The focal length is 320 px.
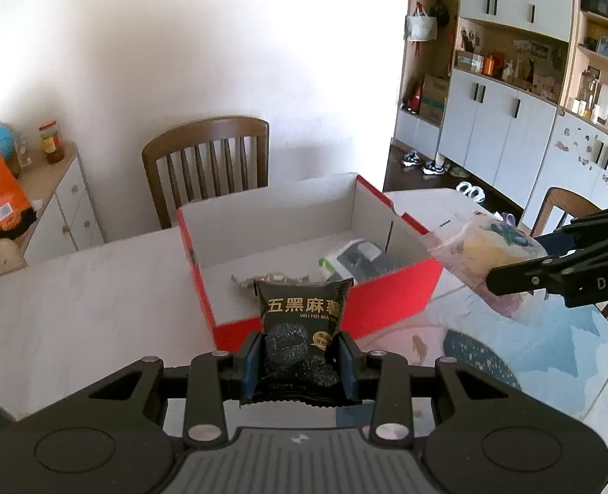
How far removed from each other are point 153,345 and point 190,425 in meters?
0.343

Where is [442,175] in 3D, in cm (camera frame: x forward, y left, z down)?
(260.6, -122.5, -64.7)

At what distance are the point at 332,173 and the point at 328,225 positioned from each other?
0.907m

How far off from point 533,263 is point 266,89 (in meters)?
1.096

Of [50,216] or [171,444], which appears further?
[50,216]

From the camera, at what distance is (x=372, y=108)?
125.9 cm

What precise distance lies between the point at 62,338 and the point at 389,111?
4.595ft

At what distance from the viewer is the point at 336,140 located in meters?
1.293

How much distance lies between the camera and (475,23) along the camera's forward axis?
1.849 meters

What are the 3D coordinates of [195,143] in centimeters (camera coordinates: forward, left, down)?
(99.8, 36.5, -35.1)

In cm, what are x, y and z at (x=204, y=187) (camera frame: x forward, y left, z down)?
(111.5, 36.1, -22.1)

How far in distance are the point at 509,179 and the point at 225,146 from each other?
2005 millimetres

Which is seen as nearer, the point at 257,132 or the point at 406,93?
the point at 257,132

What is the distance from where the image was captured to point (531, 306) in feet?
0.568

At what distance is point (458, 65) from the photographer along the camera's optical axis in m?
2.059

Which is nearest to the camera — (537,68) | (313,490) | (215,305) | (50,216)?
(313,490)

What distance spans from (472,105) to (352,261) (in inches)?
92.80

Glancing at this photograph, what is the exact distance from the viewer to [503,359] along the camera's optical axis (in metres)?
0.348

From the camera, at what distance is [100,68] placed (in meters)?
0.757

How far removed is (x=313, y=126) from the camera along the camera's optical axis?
121.3 cm

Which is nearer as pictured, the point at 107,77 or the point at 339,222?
the point at 339,222

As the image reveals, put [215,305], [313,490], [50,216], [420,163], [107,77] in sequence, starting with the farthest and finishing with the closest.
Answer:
1. [420,163]
2. [107,77]
3. [50,216]
4. [215,305]
5. [313,490]

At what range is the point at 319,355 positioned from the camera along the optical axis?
0.131m
